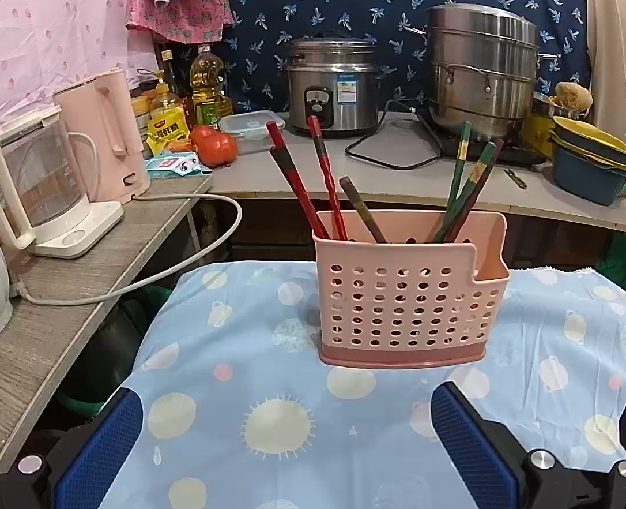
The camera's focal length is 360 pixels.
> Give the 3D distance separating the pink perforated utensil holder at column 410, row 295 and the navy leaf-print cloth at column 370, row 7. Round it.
roughly 99 cm
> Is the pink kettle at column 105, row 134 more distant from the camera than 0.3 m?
Yes.
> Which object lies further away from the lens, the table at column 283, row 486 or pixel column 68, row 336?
pixel column 68, row 336
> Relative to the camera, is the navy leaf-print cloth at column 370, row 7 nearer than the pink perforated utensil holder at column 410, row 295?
No.
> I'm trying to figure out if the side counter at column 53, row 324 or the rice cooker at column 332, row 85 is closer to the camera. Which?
The side counter, by the look of it.
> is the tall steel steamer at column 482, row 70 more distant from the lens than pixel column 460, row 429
Yes.
